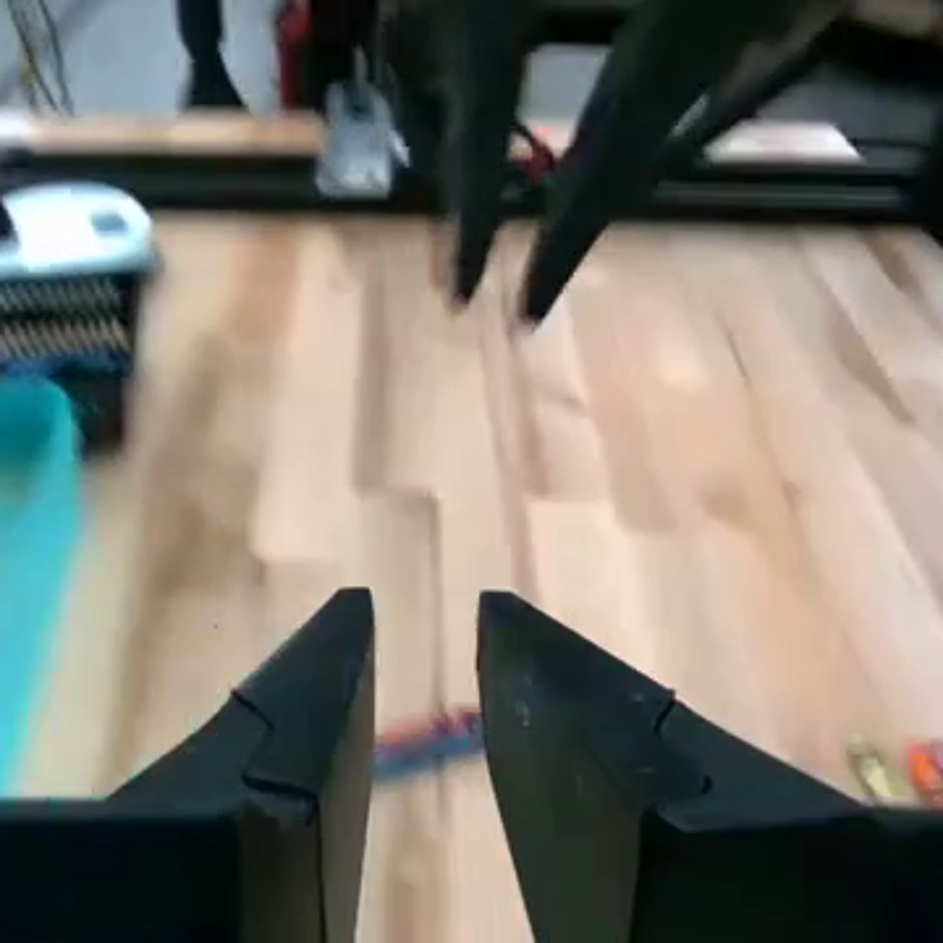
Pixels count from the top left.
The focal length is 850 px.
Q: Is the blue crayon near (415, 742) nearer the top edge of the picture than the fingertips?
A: No.
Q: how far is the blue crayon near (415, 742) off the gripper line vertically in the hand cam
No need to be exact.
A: It's 0.15 m down.
